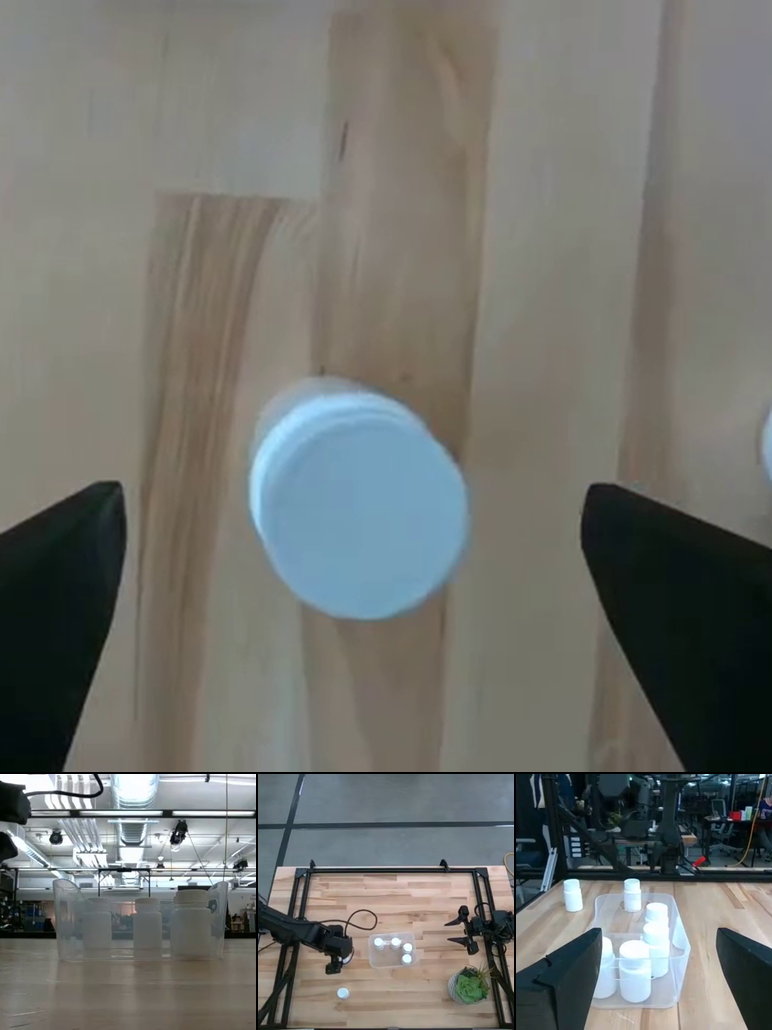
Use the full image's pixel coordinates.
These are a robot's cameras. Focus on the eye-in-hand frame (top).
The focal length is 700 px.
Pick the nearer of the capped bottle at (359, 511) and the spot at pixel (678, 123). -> The capped bottle at (359, 511) is in front.
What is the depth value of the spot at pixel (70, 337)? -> Around 6.8 in.
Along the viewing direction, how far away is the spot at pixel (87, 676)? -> 3.4 in.
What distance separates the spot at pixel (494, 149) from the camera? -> 7.6 in, roughly.
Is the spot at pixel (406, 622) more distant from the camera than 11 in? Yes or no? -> no
